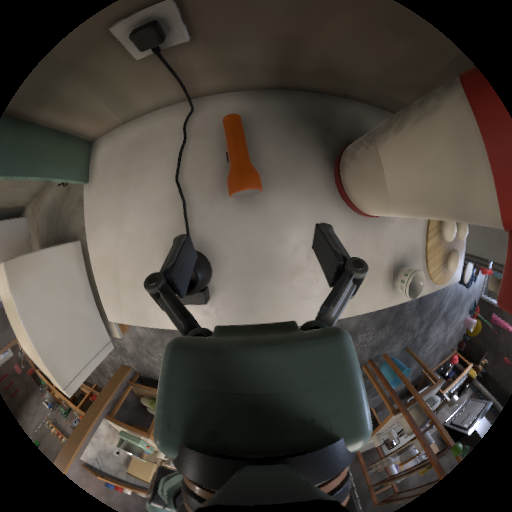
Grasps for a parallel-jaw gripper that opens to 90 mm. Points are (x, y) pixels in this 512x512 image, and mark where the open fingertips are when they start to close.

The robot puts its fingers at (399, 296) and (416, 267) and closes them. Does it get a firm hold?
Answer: Yes

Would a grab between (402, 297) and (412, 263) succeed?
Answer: Yes

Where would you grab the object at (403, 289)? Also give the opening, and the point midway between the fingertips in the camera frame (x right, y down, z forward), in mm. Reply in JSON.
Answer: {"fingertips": [[400, 298], [414, 263]], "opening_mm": 88, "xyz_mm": [349, 58, 292]}

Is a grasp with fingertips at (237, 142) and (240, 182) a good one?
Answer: No

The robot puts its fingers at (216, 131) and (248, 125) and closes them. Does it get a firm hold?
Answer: No

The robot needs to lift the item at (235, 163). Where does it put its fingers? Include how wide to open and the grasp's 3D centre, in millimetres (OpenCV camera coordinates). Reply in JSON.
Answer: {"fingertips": [[221, 158], [254, 151]], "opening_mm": 58, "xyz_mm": [-31, -170, 261]}

